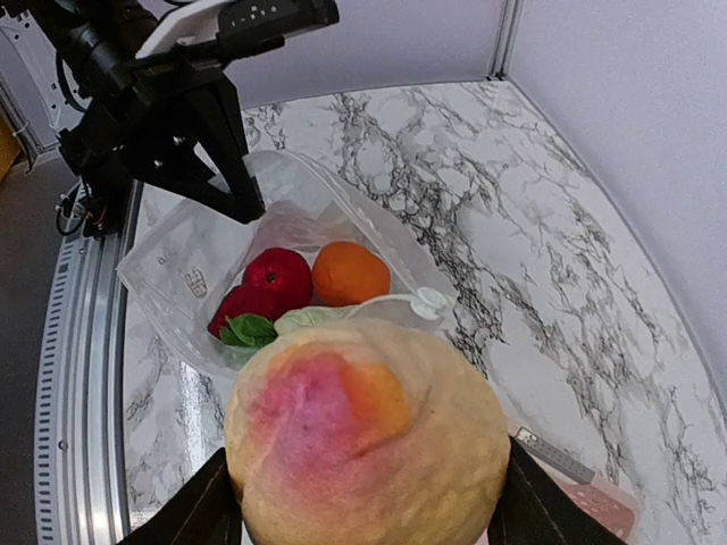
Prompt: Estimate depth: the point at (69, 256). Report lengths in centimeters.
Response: 47.1

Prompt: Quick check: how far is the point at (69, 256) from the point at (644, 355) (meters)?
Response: 0.787

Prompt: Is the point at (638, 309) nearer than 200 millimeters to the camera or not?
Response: no

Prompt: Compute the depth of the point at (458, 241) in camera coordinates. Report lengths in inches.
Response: 18.7

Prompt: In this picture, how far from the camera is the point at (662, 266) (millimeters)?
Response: 447

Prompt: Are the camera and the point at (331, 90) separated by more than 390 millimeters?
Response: yes

